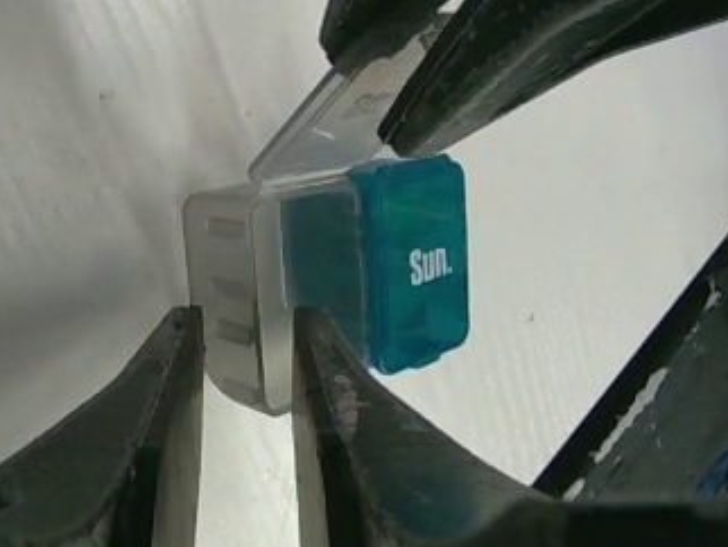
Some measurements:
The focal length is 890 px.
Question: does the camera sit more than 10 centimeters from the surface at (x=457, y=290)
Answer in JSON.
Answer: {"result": true}

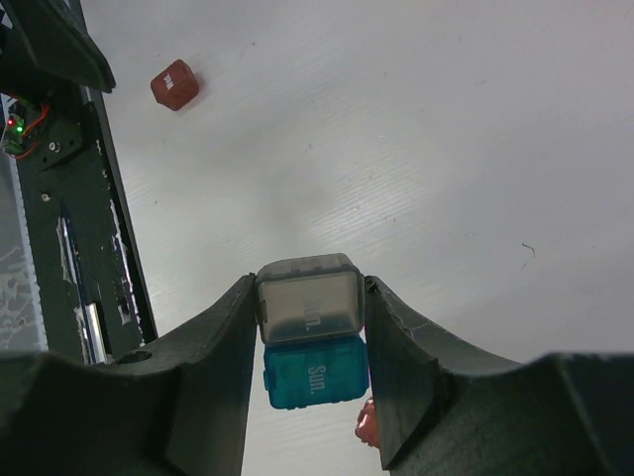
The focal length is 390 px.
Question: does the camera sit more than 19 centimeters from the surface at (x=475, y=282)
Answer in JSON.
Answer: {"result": true}

